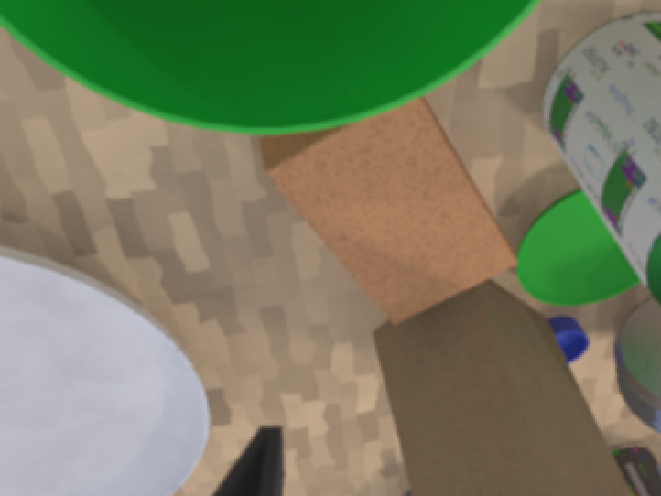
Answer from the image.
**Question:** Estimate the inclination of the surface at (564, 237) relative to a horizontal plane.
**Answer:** About 0°

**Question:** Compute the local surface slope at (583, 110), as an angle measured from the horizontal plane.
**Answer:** About 90°

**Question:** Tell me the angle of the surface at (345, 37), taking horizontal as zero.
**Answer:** About 87°

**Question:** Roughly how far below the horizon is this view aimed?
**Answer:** About 47°

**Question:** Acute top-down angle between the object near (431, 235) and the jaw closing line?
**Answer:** About 61°

